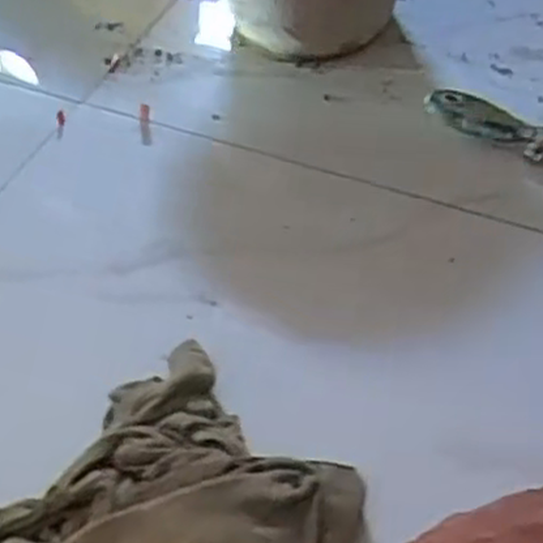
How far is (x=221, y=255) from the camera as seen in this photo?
2.190ft

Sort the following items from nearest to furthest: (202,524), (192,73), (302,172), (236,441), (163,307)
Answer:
(202,524) → (236,441) → (163,307) → (302,172) → (192,73)

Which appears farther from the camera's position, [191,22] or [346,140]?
[191,22]

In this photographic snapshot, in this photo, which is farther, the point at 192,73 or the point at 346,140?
the point at 192,73

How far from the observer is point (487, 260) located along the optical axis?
657 millimetres

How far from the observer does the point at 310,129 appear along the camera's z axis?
74.7cm

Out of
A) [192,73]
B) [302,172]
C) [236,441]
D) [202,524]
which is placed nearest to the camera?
[202,524]

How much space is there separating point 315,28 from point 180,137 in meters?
0.155

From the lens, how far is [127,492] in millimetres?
491

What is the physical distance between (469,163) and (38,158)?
0.366 m

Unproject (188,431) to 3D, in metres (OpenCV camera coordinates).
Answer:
(-0.049, 0.094, 0.529)

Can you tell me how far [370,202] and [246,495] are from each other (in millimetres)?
280

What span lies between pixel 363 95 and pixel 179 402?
0.350m

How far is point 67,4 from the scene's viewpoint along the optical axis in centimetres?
91.5

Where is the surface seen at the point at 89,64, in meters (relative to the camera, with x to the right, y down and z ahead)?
(-0.173, -0.197, 0.820)

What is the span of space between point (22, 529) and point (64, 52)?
478mm

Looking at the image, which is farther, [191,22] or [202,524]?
[191,22]

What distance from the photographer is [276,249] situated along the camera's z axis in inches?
26.57

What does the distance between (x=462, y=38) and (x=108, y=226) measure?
1.249 ft

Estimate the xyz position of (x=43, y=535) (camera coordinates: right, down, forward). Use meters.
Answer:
(-0.127, 0.147, 0.502)

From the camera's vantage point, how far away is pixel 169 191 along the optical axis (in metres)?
0.704

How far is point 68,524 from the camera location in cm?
49.7

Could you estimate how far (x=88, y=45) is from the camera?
0.864 metres
